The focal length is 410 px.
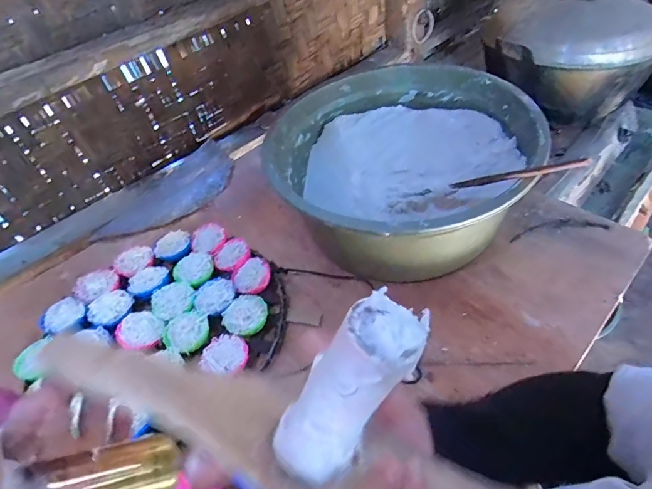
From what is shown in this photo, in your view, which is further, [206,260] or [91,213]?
[91,213]

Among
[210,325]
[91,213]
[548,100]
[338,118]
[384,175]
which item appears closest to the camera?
[210,325]

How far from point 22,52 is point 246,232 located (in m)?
0.476

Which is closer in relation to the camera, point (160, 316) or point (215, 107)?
point (160, 316)

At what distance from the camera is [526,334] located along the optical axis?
524mm

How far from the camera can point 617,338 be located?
1278mm

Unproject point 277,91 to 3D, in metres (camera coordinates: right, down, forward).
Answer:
(-0.124, -0.394, 1.055)

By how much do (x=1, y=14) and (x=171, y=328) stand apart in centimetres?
58.7

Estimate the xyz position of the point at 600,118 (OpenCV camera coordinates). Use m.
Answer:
(0.711, -0.327, 1.019)

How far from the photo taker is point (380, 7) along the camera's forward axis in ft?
3.676

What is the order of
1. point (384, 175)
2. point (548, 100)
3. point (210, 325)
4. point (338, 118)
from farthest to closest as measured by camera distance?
1. point (548, 100)
2. point (338, 118)
3. point (384, 175)
4. point (210, 325)

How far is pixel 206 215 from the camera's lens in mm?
790

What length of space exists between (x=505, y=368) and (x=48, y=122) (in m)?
0.879

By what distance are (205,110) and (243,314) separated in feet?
1.877

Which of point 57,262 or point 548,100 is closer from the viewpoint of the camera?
point 57,262

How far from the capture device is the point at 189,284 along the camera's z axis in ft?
2.050

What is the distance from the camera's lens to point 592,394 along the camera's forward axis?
0.327 m

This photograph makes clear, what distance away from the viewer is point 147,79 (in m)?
0.828

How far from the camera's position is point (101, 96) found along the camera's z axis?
0.802 m

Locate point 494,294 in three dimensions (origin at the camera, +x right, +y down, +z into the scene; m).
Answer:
(0.247, 0.074, 0.582)

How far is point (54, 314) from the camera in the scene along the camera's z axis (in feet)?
1.993

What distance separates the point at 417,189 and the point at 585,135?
2.059 ft

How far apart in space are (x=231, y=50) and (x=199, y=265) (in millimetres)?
542
